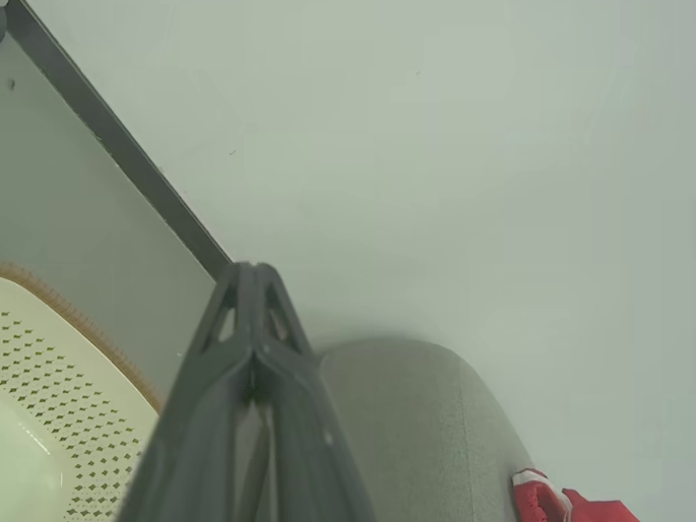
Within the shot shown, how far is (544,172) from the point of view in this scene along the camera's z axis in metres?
0.656

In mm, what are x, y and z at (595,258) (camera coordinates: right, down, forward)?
(322, -3, 727)

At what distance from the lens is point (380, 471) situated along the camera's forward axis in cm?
63.0

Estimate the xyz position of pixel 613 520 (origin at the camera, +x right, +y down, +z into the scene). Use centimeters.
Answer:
(29.6, 29.4, 61.5)

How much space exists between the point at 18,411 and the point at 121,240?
0.897 ft

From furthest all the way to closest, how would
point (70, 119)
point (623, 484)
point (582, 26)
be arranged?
point (623, 484) > point (70, 119) > point (582, 26)

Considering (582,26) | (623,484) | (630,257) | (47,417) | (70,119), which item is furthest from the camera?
(623,484)

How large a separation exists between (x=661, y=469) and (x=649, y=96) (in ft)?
2.316

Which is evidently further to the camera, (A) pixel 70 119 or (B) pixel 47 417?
(A) pixel 70 119

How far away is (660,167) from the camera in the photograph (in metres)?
0.644

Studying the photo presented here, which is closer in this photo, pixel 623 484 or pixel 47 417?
pixel 47 417

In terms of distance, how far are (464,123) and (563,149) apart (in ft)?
0.389

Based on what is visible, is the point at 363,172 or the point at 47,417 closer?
the point at 47,417

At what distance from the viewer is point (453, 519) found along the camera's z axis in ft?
1.890

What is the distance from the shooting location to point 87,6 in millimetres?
550

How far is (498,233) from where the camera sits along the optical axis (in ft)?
2.342

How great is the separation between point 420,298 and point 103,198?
1.614 ft

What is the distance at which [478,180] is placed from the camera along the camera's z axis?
2.190 feet

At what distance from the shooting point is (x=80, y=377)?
1.389ft

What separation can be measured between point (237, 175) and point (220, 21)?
20.2 centimetres

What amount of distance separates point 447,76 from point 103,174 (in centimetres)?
46.5

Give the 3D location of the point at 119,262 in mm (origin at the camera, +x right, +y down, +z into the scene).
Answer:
(-308, 2, 629)

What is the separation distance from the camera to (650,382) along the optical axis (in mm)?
855
